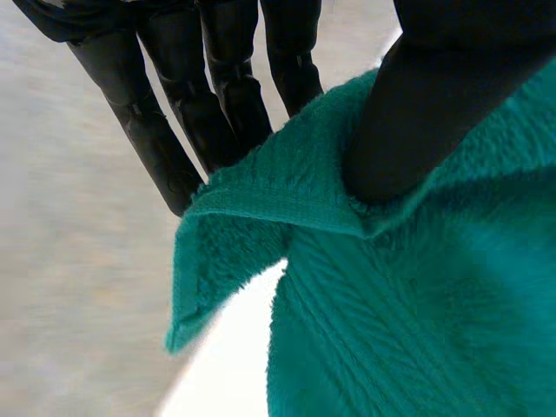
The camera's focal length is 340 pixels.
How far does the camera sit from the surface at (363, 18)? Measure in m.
0.770m
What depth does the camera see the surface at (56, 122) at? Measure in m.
0.466m
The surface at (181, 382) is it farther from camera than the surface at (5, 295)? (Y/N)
Y
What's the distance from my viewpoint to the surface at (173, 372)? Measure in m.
0.496m
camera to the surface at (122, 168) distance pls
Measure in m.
0.498m
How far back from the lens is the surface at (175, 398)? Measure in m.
0.470m
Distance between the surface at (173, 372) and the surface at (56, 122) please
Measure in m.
0.391m
